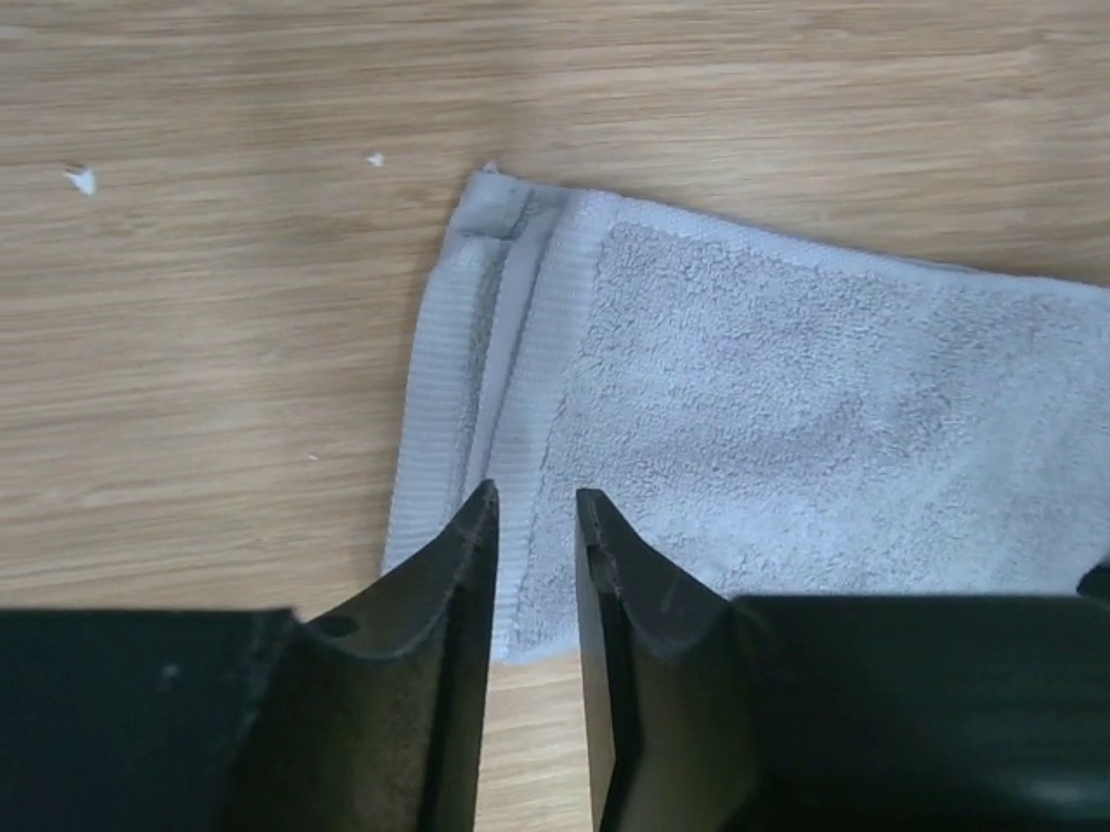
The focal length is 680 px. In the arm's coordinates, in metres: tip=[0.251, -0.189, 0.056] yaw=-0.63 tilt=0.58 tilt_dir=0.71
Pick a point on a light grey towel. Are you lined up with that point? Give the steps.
Light grey towel: pixel (810, 416)
Where the gripper would land: (522, 443)
Gap right in the picture ~ 0.087 m
Gap up in the picture ~ 0.001 m
Picture right, in the arm's axes = (cos(yaw), sin(yaw)) = (cos(-0.63), sin(-0.63)) = (0.808, -0.589)
Picture up, in the arm's axes = (-sin(yaw), cos(yaw)) = (0.589, 0.808)
Move = gap right * picture right + gap up * picture up = 0.087 * (0.808, -0.589) + 0.001 * (0.589, 0.808) = (0.071, -0.050) m
New position = tip + move = (0.251, -0.189) + (0.071, -0.050) = (0.322, -0.239) m
Length of the move = sqrt(0.071**2 + (-0.050)**2) = 0.087 m
Lined up (within 0.02 m)? 0.087 >= 0.02, so no
